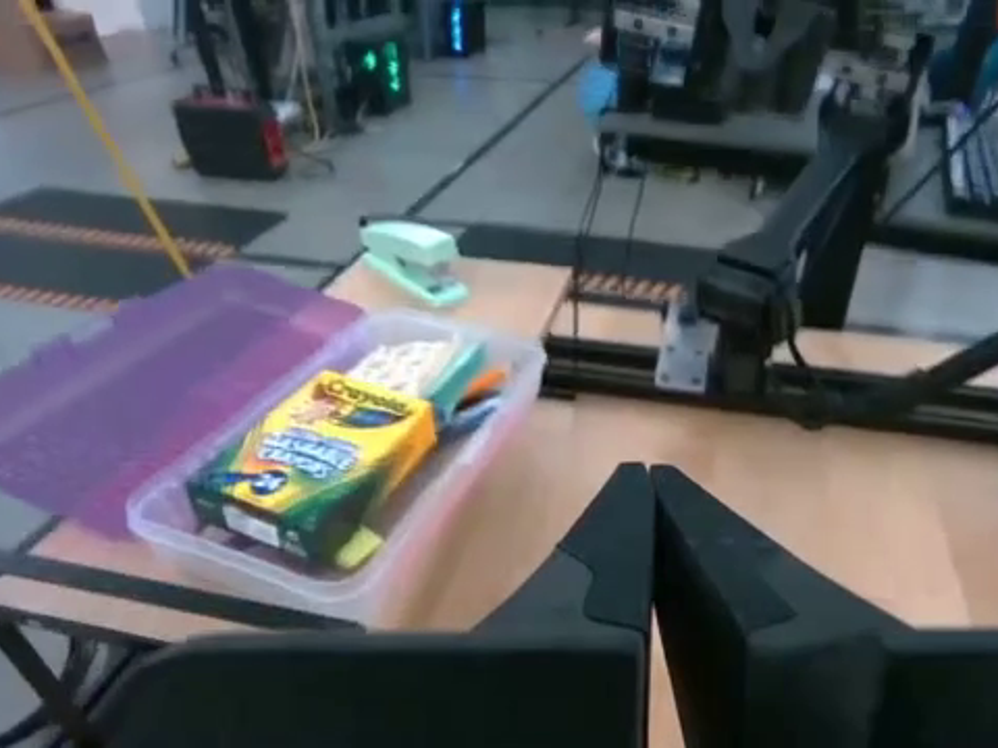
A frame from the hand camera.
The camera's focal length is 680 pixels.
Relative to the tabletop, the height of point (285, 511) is 199 mm.
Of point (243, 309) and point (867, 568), point (867, 568) is lower.
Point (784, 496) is 0 mm above the tabletop.
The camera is 422 mm above the tabletop.
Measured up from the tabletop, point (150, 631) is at 147 mm.
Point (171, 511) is 178 mm above the tabletop.
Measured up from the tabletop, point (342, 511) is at 190 mm.
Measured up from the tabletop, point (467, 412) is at 158 mm.
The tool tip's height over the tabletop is 341 mm.
